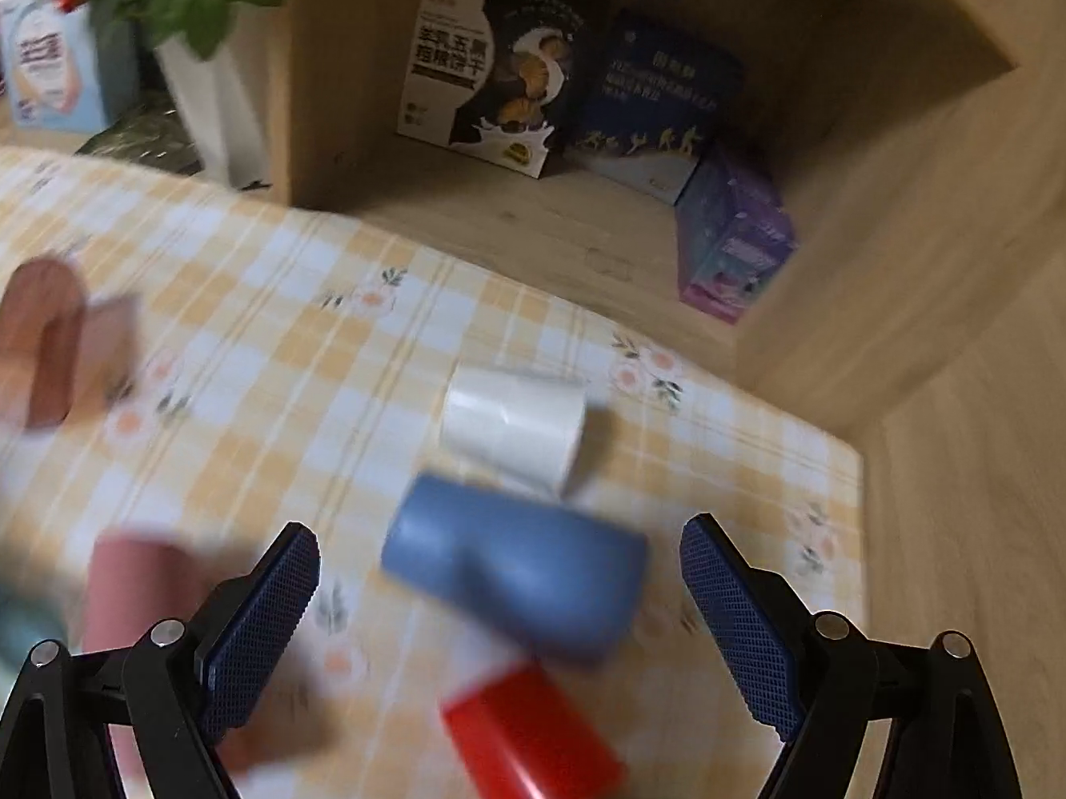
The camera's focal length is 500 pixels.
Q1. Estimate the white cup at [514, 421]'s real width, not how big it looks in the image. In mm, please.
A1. 68 millimeters, roughly.

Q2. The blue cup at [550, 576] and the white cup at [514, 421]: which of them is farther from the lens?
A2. That would be the white cup.

